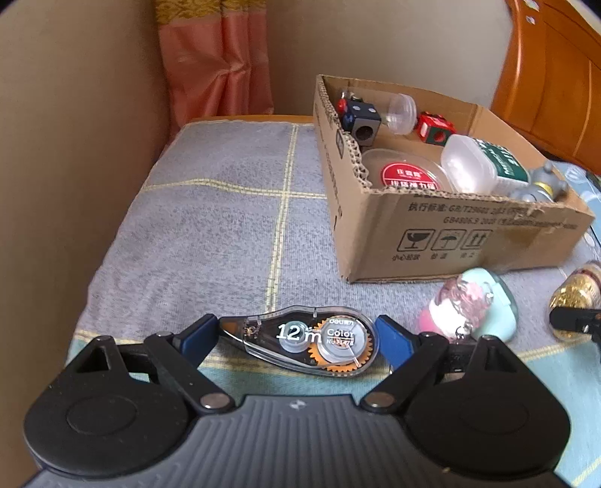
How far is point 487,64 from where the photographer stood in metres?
0.585

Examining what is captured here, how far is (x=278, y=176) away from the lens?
9.90 inches

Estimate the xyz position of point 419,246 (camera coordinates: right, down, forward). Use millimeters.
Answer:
(72, -3, 155)

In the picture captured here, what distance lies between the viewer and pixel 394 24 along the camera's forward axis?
57.1 cm

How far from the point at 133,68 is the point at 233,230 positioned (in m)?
0.466

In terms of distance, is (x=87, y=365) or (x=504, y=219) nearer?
(x=87, y=365)

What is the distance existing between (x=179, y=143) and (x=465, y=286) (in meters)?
0.313

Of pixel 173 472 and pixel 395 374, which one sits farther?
pixel 395 374

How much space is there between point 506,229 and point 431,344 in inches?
4.65

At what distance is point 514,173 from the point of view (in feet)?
0.648

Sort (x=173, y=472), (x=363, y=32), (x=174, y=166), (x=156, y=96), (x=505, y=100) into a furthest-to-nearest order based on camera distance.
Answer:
(x=363, y=32), (x=505, y=100), (x=156, y=96), (x=174, y=166), (x=173, y=472)

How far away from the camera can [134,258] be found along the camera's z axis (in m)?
0.178

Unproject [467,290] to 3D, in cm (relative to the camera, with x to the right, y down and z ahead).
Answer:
(8.8, 2.0, 12.5)

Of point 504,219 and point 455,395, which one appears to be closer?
point 455,395

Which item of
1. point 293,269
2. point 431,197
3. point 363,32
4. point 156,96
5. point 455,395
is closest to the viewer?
point 455,395

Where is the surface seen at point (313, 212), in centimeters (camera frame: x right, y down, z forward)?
(1.3, -3.2, 22.4)

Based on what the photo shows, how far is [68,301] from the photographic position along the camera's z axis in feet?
1.091

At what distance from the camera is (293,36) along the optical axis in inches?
25.06

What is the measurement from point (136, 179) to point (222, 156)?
0.363 meters

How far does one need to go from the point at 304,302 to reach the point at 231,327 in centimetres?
5.2

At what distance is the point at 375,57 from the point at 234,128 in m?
0.634

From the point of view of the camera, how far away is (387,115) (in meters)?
0.309

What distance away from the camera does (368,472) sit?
0.125 ft
